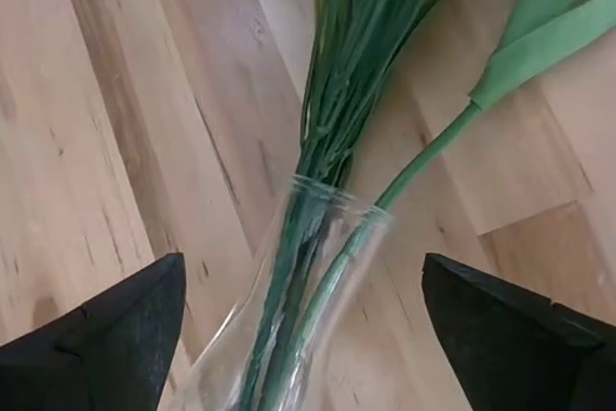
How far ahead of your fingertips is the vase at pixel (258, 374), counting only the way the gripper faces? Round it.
Roughly 4 cm ahead of the tips.
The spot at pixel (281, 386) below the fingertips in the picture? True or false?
True.
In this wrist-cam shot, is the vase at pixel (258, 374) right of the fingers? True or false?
false
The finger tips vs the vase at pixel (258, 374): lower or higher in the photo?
The finger tips are higher in the photo.
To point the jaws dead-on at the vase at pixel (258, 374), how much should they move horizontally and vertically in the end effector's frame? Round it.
Move the gripper 2 cm to the left and 7 cm down.
